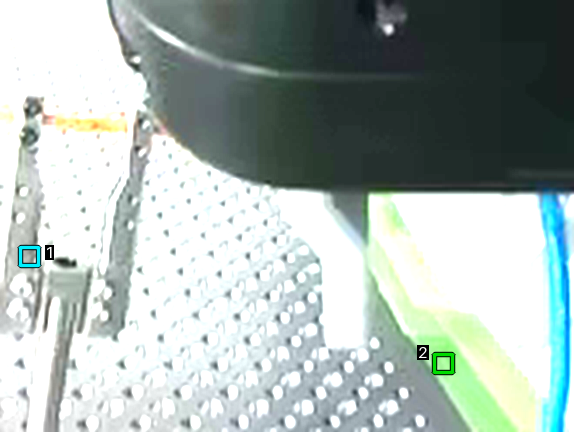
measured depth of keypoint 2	49.8 cm
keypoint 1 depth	26.0 cm
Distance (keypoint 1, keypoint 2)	28.1 cm
